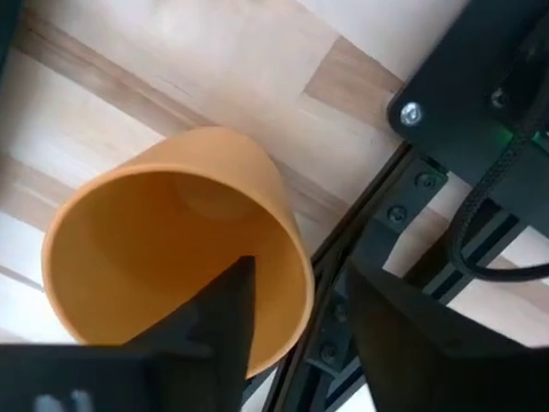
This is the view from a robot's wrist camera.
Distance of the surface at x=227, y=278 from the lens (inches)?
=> around 3.4 in
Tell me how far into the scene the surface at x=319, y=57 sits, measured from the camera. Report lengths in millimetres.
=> around 183 mm
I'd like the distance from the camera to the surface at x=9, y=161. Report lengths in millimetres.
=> around 201 mm
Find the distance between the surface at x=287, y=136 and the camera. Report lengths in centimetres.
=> around 20.2 cm
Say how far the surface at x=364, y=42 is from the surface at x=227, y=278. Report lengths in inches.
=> around 5.7 in
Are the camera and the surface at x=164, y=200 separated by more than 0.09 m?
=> yep
